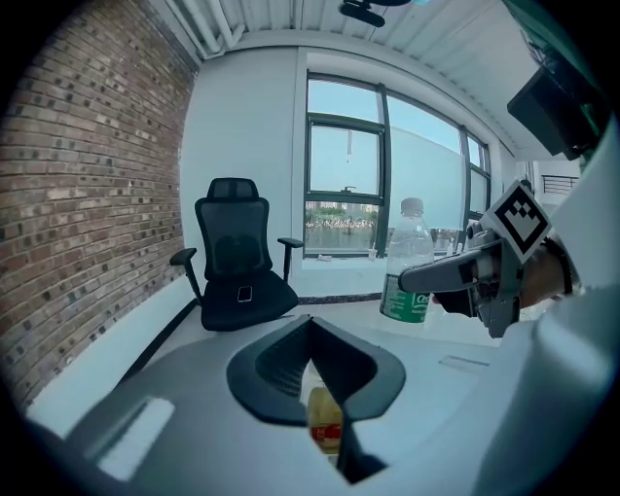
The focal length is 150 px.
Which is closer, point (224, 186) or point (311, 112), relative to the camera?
point (224, 186)

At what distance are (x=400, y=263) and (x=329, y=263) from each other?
1.311 meters

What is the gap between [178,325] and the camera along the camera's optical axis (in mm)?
901

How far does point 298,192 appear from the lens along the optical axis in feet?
3.719

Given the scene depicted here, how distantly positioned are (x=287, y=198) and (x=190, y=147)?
1021 mm

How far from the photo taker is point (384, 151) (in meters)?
1.321

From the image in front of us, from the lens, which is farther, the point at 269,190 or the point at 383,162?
the point at 383,162

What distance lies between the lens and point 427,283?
12.0cm

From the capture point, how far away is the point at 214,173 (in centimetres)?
101.6

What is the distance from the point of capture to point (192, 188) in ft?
3.341

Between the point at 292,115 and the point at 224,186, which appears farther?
the point at 292,115

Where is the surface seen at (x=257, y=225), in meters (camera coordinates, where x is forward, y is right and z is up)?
(1.011, -0.376, 0.164)

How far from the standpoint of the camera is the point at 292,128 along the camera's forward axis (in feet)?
3.271

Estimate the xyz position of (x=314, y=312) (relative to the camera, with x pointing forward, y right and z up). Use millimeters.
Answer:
(1279, 45, -591)

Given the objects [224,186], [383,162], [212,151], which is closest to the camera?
[224,186]

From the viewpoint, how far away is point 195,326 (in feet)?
3.103

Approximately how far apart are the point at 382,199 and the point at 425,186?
0.714m

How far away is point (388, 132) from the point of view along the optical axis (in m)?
1.261

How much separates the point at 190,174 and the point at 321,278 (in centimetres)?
150.7

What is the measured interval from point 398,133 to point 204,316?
93.30 inches

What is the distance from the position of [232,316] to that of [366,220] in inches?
59.76

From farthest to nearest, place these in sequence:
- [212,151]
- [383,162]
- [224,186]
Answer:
[383,162]
[212,151]
[224,186]

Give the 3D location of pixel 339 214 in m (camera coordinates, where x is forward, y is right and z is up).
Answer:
(1.524, 0.310, 0.357)
